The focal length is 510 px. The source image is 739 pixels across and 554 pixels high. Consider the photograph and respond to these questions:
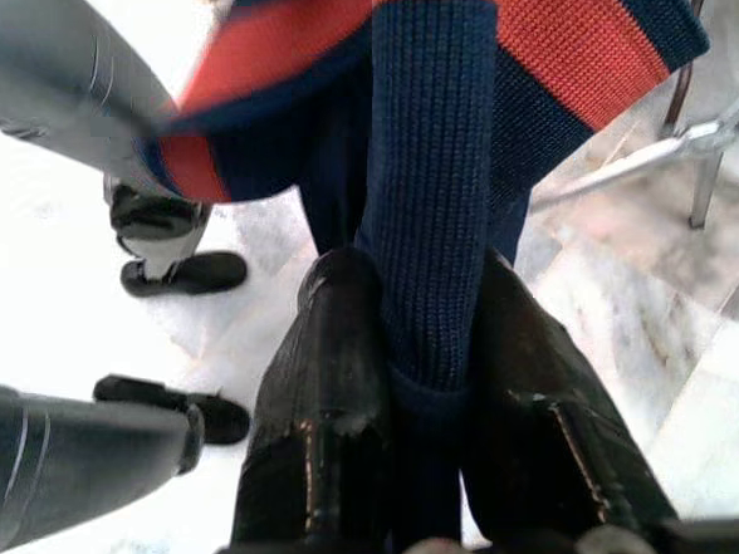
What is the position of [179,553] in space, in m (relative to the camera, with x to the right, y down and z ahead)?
(-0.258, 0.374, 0.683)

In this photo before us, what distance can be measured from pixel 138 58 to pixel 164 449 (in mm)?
280

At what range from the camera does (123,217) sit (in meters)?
0.433

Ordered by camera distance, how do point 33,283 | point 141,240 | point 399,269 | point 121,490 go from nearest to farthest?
1. point 399,269
2. point 121,490
3. point 141,240
4. point 33,283

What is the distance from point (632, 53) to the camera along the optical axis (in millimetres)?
73

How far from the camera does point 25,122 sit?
11.82 inches

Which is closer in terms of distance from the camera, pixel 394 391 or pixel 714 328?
pixel 394 391

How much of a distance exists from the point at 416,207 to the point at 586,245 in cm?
91.7

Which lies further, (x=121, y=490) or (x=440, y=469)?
(x=121, y=490)

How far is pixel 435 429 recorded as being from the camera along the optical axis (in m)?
0.063

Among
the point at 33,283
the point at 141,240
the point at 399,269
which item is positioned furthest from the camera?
the point at 33,283

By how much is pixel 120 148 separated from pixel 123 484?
228mm

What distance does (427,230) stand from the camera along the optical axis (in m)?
0.060

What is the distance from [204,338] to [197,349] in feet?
0.062

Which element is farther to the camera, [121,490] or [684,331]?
[684,331]

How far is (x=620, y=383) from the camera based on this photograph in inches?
33.04

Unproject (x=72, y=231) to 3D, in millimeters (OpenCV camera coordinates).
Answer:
(-467, -71, 789)

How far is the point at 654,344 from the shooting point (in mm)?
863

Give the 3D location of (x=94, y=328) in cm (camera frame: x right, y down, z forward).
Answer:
(-41.1, 7.7, 75.3)

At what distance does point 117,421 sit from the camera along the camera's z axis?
1.076 feet

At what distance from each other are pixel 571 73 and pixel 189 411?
17.01 inches

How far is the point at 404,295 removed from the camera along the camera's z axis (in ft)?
0.207

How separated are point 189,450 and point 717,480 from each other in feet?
2.767
